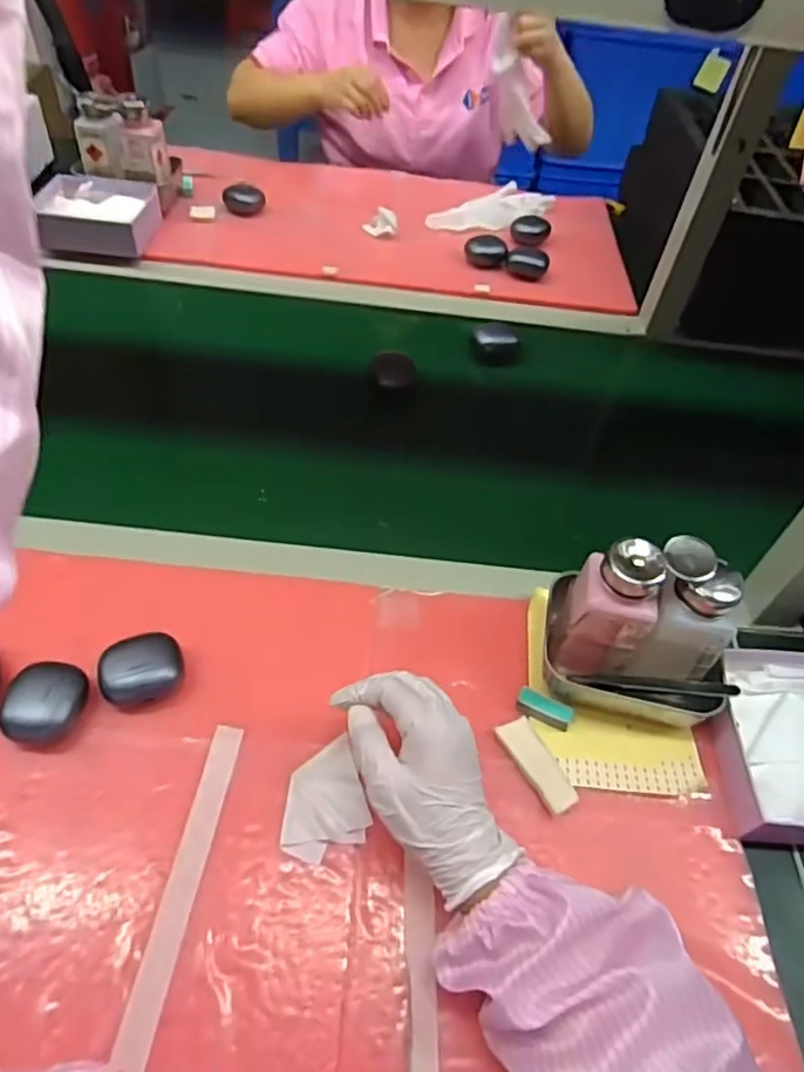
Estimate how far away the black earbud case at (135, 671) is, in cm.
49.2
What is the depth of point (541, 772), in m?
0.476
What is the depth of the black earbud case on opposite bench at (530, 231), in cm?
99.2
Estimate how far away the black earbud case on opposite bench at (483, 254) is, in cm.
94.3
